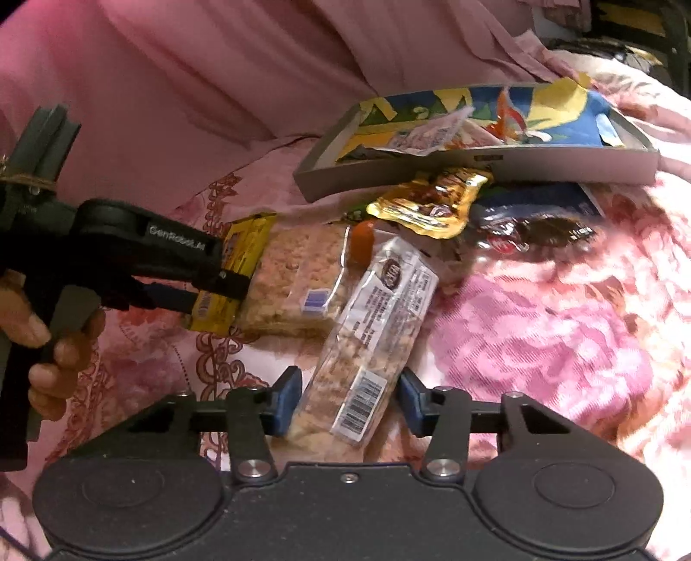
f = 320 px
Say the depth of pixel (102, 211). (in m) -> About 0.113 metres.
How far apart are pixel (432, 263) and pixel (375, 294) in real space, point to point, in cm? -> About 5.6 centimetres.
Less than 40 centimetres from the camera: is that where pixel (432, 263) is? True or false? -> True.
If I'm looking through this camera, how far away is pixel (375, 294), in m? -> About 0.167 metres.
